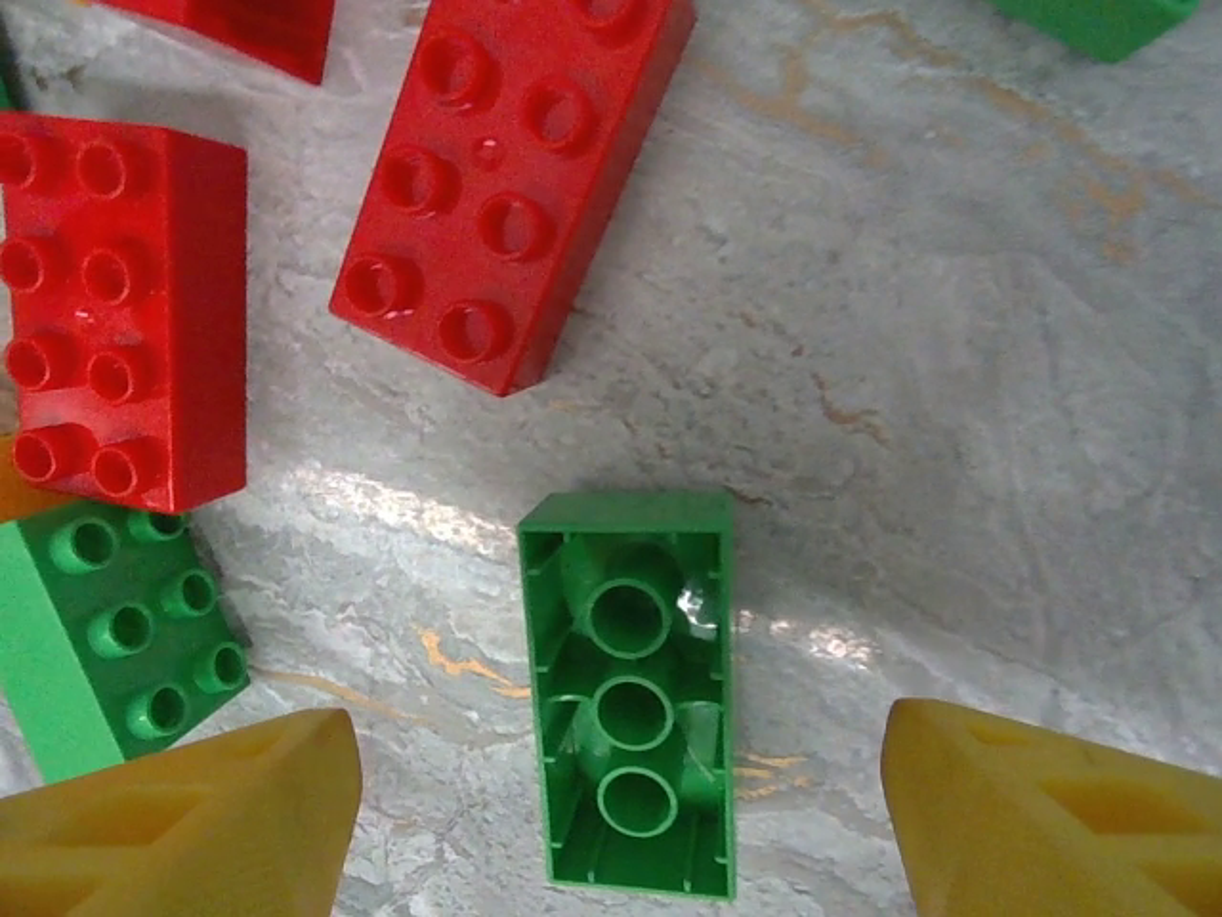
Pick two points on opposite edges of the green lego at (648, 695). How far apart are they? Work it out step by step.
Actual size ~ 3.1 cm
Opposite edges: (534, 696), (733, 695)
Size in pixels = sqrt((733 - 534)**2 + (696 - 695)**2) = 199 px
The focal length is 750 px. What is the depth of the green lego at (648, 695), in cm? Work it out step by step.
Distance = focal length * actual size / size in pixels = 750 * 3.1 / 199 = 11.7 cm
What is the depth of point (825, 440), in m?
0.123
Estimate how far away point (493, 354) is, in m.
0.111
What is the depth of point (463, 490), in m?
0.138
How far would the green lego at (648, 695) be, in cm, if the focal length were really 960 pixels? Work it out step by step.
Distance = focal length * actual size / size in pixels = 960 * 3.1 / 199 = 15.0 cm
